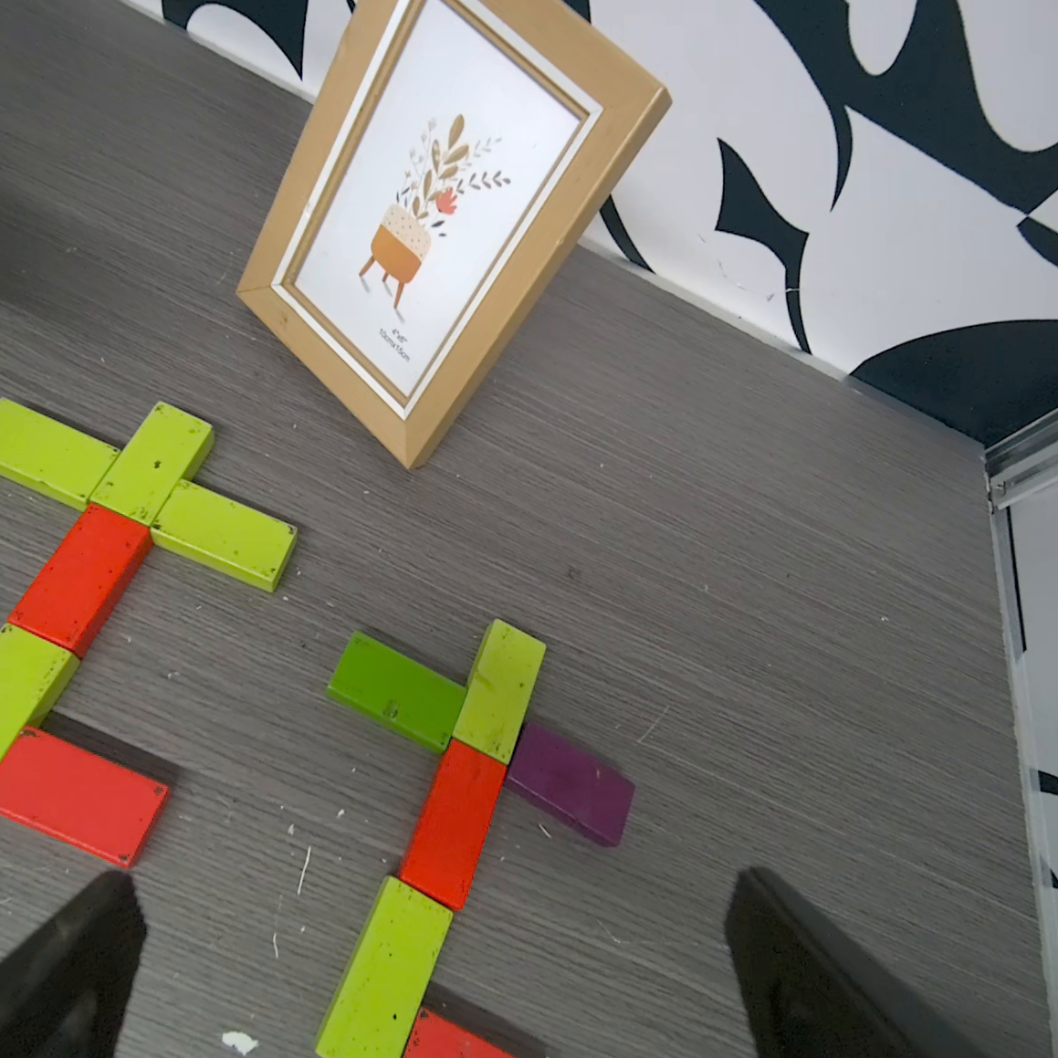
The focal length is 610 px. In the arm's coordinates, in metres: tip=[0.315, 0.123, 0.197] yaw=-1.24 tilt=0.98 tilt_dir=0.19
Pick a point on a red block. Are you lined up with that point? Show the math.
Red block: at (68, 792)
Spot straight below the gripper: (355, 907)
Gap right in the image ≈ -0.113 m
Gap up in the image ≈ 0.035 m
Image right, in the arm's axes = (cos(yaw), sin(yaw)) = (cos(-1.24), sin(-1.24)) = (0.325, -0.946)
Image up, in the arm's axes = (-sin(yaw), cos(yaw)) = (0.946, 0.325)
Move = gap right * image right + gap up * image up = -0.113 * (0.325, -0.946) + 0.035 * (0.946, 0.325) = (-0.004, 0.118) m
Goal = tip + move = (0.315, 0.123) + (-0.004, 0.118) = (0.311, 0.241) m
Distance to move = sqrt((-0.004)^2 + 0.118^2) = 0.118 m
Lined up (within 0.02 m)? 0.118 >= 0.02, so no
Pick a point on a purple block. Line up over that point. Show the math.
Purple block: at (560, 778)
Spot straight below the gripper: (355, 907)
Gap right in the image ≈ 0.089 m
Gap up in the image ≈ 0.050 m
Image right, in the arm's axes = (cos(yaw), sin(yaw)) = (cos(-1.24), sin(-1.24)) = (0.325, -0.946)
Image up, in the arm's axes = (-sin(yaw), cos(yaw)) = (0.946, 0.325)
Move = gap right * image right + gap up * image up = 0.089 * (0.325, -0.946) + 0.050 * (0.946, 0.325) = (0.076, -0.068) m
Goal = tip + move = (0.315, 0.123) + (0.076, -0.068) = (0.391, 0.055) m
Distance to move = sqrt(0.076^2 + (-0.068)^2) = 0.102 m
Lined up before the move (within 0.02 m)? 0.102 >= 0.02, so no
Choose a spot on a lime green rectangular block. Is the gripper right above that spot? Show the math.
Lime green rectangular block: at (43, 455)
Spot straight below the gripper: (355, 907)
Gap right in the image ≈ -0.161 m
Gap up in the image ≈ 0.171 m
Image right, in the arm's axes = (cos(yaw), sin(yaw)) = (cos(-1.24), sin(-1.24)) = (0.325, -0.946)
Image up, in the arm's axes = (-sin(yaw), cos(yaw)) = (0.946, 0.325)
Move = gap right * image right + gap up * image up = -0.161 * (0.325, -0.946) + 0.171 * (0.946, 0.325) = (0.109, 0.208) m
Goal = tip + move = (0.315, 0.123) + (0.109, 0.208) = (0.424, 0.331) m
Distance to move = sqrt(0.109^2 + 0.208^2) = 0.235 m
Lined up (within 0.02 m)? 0.235 >= 0.02, so no
